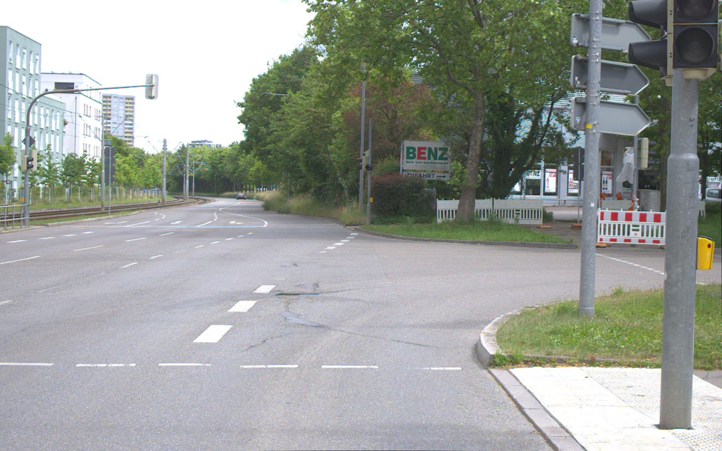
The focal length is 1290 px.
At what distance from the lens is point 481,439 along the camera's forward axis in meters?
8.19

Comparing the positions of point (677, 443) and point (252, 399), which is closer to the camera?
point (677, 443)

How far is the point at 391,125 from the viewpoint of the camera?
6001 cm

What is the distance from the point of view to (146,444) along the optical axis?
7929 millimetres

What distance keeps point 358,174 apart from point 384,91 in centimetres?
558

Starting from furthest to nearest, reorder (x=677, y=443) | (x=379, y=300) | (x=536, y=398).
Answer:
(x=379, y=300) > (x=536, y=398) > (x=677, y=443)

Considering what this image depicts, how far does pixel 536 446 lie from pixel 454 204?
41777 mm

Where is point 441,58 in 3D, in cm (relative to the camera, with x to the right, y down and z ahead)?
(297, -576, 4603)

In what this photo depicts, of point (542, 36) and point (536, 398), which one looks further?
point (542, 36)

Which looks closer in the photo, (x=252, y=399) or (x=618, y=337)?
(x=252, y=399)

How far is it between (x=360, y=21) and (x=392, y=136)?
710 inches

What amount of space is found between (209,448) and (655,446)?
2.70 meters

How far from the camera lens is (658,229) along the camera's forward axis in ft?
119

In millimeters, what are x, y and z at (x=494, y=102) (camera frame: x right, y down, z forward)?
(4960, -4280, 46911)

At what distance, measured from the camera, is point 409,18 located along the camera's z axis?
48.0 meters

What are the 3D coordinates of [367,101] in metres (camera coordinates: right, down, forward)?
(0.42, -5.63, 61.22)

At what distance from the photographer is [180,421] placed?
8.64 meters

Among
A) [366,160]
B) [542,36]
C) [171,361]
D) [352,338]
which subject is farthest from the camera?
[366,160]

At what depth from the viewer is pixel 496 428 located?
335 inches

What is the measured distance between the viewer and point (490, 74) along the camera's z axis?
46906mm

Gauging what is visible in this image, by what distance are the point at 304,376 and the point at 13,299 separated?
8.03 m

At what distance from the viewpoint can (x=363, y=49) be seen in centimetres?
4293

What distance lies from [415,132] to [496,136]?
693 cm
